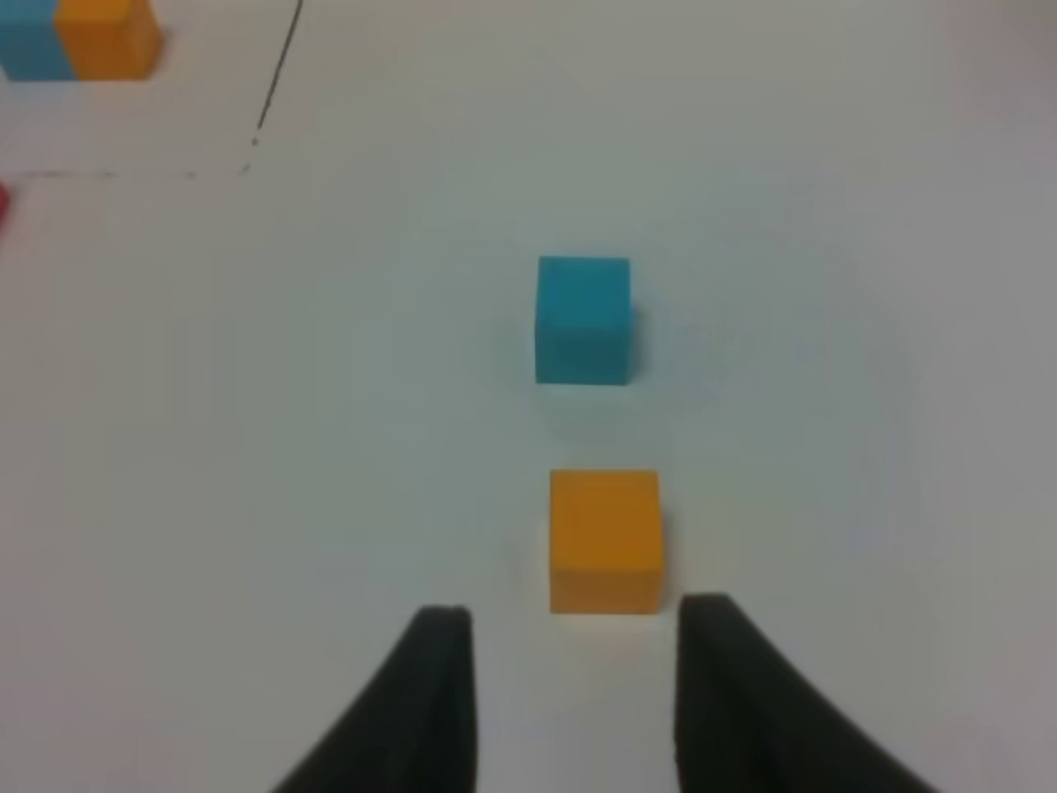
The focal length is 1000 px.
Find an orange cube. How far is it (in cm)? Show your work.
Location: (605, 539)
Endpoints: (607, 471), (607, 613)
Size in the image = 613 - 471 = 142 px
True size ≈ 5.2 cm
Depth = focal length * true size / size in the image = 1000 * 5.2 / 142 = 36.6 cm
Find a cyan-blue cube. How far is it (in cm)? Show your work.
Location: (580, 319)
Endpoints: (585, 256), (585, 384)
Size in the image = 384 - 256 = 128 px
True size ≈ 5.5 cm
Depth = focal length * true size / size in the image = 1000 * 5.5 / 128 = 43.0 cm
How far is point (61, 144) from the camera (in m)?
0.530
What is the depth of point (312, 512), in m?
0.399
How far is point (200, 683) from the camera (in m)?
0.356
